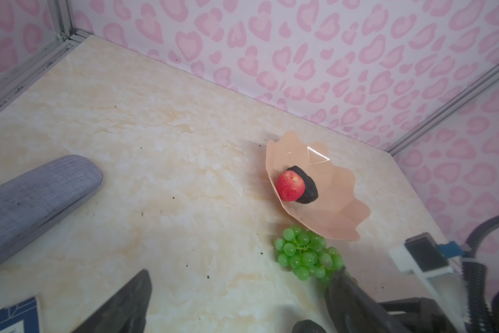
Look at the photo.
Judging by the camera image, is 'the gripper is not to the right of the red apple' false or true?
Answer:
True
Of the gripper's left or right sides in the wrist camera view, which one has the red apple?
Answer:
Right
